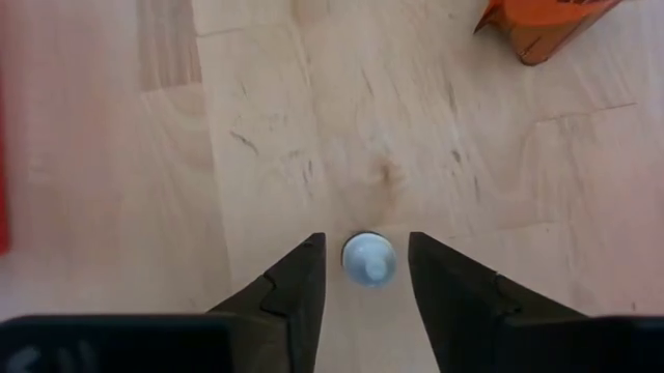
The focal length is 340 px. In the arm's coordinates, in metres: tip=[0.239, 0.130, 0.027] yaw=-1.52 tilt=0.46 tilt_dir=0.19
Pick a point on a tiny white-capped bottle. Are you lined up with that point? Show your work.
Tiny white-capped bottle: pixel (367, 259)
Going straight down, the gripper lands at: (367, 245)
Error right in the image ≈ 0.000 m
Error up in the image ≈ -0.004 m
Image right, in the arm's axes = (cos(yaw), sin(yaw)) = (cos(-1.52), sin(-1.52)) = (0.051, -0.999)
Image up, in the arm's axes = (-sin(yaw), cos(yaw)) = (0.999, 0.051)
Move = error right × image right + error up × image up = 0.000 × (0.051, -0.999) + (-0.004) × (0.999, 0.051) = (-0.004, 0.000) m
Goal = tip + move = (0.239, 0.130) + (-0.004, 0.000) = (0.235, 0.130) m
Distance to move = √((-0.004)² + 0.000²) = 0.004 m
Lined up (within 0.02 m)? 0.004 < 0.02, so yes
